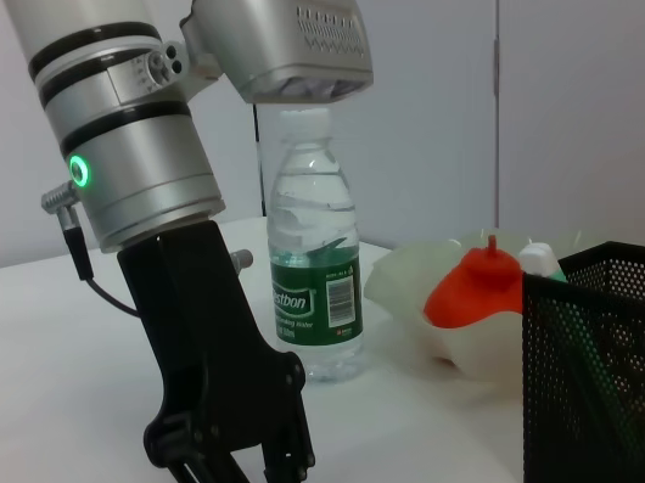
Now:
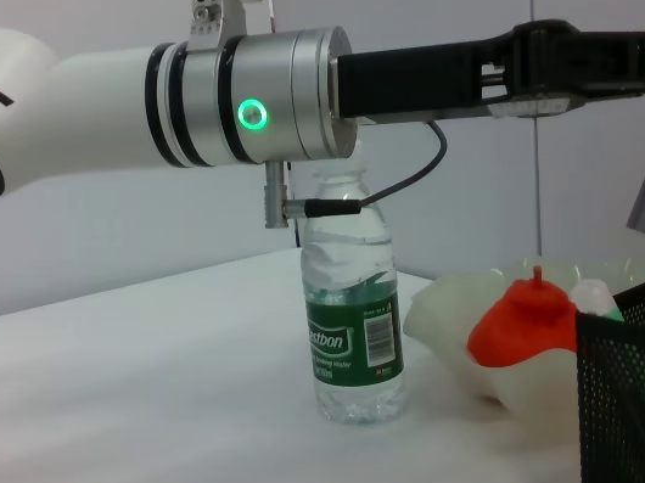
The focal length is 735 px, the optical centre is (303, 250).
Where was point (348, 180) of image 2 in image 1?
[315, 147]
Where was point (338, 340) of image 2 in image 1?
[301, 301]
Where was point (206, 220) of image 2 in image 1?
hidden
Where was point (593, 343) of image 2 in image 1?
[537, 303]
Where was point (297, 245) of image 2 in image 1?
[263, 213]
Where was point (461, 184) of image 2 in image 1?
[425, 156]
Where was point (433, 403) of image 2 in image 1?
[391, 363]
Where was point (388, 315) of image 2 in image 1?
[350, 278]
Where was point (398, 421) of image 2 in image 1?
[356, 380]
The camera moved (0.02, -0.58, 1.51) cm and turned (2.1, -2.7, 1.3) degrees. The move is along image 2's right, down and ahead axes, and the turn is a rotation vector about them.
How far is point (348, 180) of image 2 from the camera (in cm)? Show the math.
Match in image 1: (315, 147)
Lens distortion: small
With the camera's turn undone = (315, 147) rotated by (-2.1, 2.7, -1.3) degrees = (348, 174)
Disparity in y = 174 - 180 = -6 px, too small to triangulate
Depth by eye ≈ 44.5 cm
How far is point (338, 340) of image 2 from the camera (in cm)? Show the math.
Match in image 1: (301, 301)
Lens distortion: small
With the camera's turn undone = (301, 301) rotated by (-2.1, 2.7, -1.3) degrees = (337, 328)
Disparity in y = 328 - 340 = -12 px
Pixels from centre = 328 - 250 = 78 px
Depth = (focal length * move down - pixels from centre * move ahead) / disparity = (735 * (-0.58) - 78 * 1.51) / (-12) = (-426.3 - 117.78) / (-12) = -544.08 / (-12) = 45.3 cm
